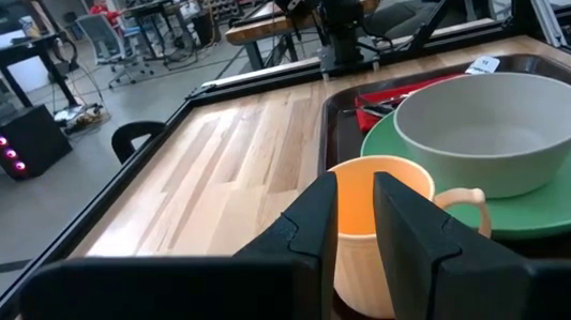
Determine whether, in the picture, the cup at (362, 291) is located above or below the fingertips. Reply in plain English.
In the picture, the cup at (362, 291) is below the fingertips.

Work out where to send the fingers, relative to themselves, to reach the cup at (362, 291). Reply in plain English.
Estimate: 0.012 m to the right, 0.116 m down and 0.075 m forward.

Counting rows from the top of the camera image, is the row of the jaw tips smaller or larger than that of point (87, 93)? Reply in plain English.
The row number is larger for the jaw tips.

